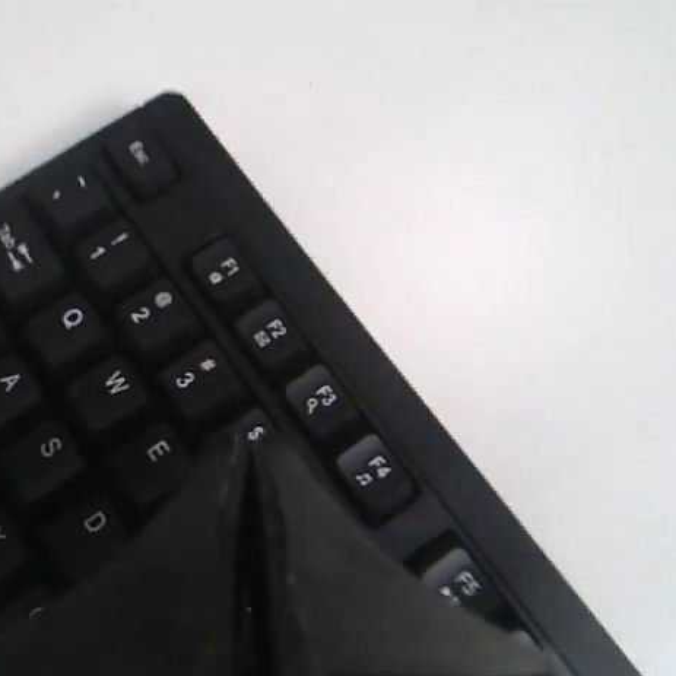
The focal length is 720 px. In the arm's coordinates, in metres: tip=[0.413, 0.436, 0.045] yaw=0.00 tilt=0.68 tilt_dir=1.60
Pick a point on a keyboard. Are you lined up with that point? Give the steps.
Keyboard: at (0, 397)
Spot straight below the gripper: (245, 533)
Gap right in the picture ~ -0.054 m
Gap up in the picture ~ 0.028 m
Picture right, in the arm's axes = (cos(yaw), sin(yaw)) = (cos(0.00), sin(0.00)) = (1.000, 0.000)
Picture up, in the arm's axes = (-sin(yaw), cos(yaw)) = (0.000, 1.000)
Move = gap right * picture right + gap up * picture up = -0.054 * (1.000, 0.000) + 0.028 * (0.000, 1.000) = (-0.054, 0.028) m
New position = tip + move = (0.413, 0.436) + (-0.054, 0.028) = (0.359, 0.464) m
Length of the move = sqrt((-0.054)**2 + 0.028**2) = 0.061 m
Lined up (within 0.02 m)? 0.061 >= 0.02, so no
